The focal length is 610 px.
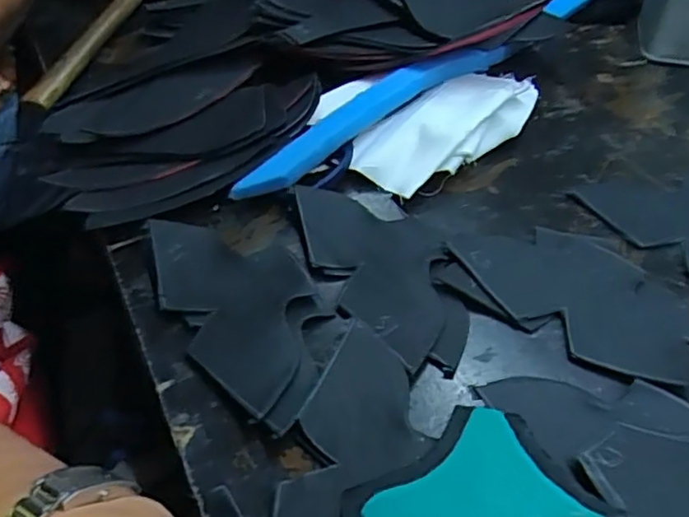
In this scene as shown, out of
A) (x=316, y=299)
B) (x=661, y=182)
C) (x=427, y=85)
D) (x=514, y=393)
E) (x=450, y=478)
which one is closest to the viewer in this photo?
(x=450, y=478)

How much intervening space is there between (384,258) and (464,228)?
0.068m

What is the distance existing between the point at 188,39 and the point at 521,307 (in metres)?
0.453

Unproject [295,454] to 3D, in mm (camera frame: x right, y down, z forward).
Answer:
(-28, 111, 351)

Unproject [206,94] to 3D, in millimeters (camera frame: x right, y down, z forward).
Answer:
(-125, -150, 569)

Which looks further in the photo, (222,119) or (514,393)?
(222,119)

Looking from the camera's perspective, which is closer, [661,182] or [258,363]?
[258,363]

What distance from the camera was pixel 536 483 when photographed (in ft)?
1.002

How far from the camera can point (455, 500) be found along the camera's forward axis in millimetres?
305

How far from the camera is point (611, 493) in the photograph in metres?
0.304

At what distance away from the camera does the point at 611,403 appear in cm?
34.2

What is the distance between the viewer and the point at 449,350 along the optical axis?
0.383 meters

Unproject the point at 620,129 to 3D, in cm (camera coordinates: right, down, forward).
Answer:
(24.0, -11.2, 51.9)

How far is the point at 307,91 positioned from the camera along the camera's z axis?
1.730 feet

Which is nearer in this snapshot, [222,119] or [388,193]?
[388,193]

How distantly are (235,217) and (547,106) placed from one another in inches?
11.52

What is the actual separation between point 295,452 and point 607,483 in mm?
170

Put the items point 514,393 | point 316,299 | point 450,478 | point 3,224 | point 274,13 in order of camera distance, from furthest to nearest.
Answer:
point 3,224, point 274,13, point 316,299, point 514,393, point 450,478

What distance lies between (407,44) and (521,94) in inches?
4.81

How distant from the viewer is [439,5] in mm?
633

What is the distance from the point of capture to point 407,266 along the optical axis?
0.421 meters

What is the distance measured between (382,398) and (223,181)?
0.218 meters

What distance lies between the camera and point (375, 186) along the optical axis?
19.32 inches
